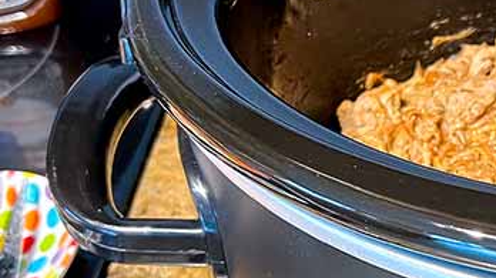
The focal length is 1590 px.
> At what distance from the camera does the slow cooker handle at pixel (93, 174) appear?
0.674 m.
